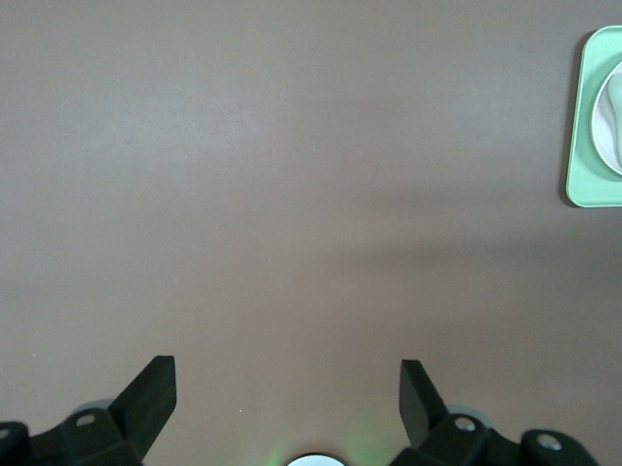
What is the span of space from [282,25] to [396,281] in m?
0.435

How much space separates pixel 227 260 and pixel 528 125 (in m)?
0.521

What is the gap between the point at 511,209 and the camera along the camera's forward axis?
61.5cm

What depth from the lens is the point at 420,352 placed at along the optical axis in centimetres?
66.2

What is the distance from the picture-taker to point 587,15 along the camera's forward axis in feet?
1.842

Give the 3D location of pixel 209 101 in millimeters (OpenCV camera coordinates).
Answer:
(-154, -199, 578)

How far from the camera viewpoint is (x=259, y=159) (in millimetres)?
596

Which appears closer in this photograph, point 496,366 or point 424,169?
point 424,169

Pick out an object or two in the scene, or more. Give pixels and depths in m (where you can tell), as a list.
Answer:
- tray (584, 124): 0.588 m
- plate (610, 116)

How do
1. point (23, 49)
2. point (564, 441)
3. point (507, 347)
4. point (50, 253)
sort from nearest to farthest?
point (564, 441) → point (23, 49) → point (50, 253) → point (507, 347)

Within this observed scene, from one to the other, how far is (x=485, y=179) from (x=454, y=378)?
0.353 m

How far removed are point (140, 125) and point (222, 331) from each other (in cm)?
35.9

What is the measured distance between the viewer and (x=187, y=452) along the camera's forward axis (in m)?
0.698

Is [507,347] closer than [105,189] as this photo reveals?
No

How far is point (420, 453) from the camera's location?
86mm

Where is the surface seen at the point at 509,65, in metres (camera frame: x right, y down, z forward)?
(0.300, -0.254, 0.573)

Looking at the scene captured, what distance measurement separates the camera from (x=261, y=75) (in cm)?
57.2

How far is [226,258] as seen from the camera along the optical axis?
62.6cm
